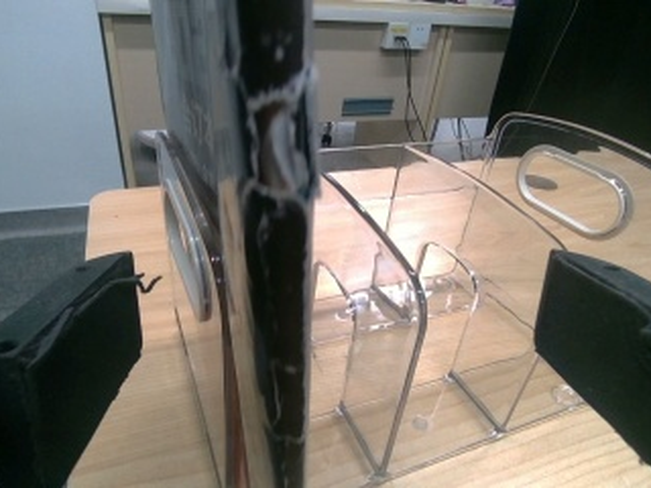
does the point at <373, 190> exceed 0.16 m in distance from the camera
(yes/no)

yes

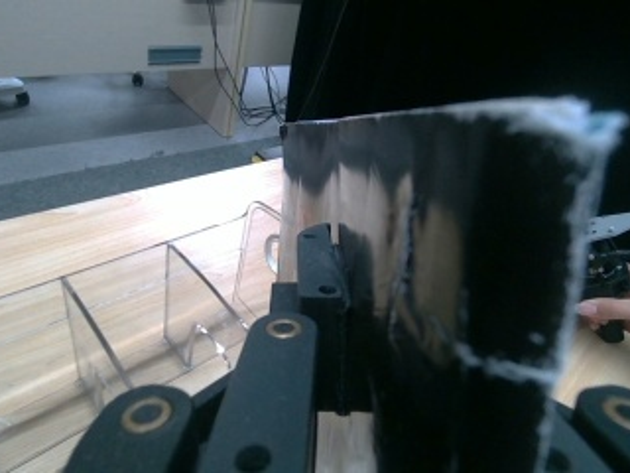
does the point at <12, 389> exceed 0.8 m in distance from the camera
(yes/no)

no

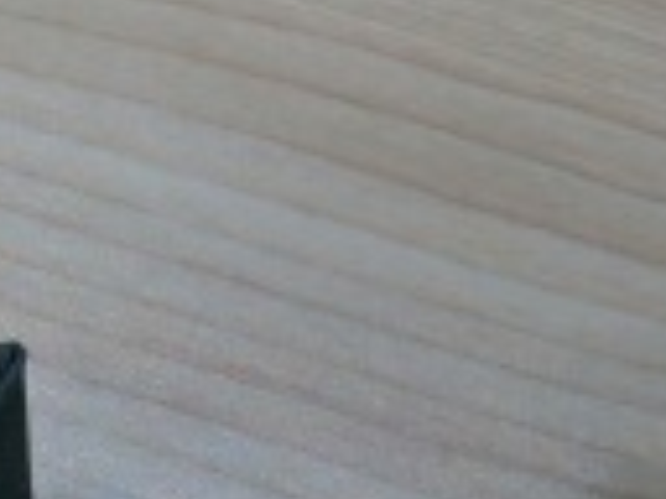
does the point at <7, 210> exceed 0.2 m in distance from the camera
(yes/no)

no

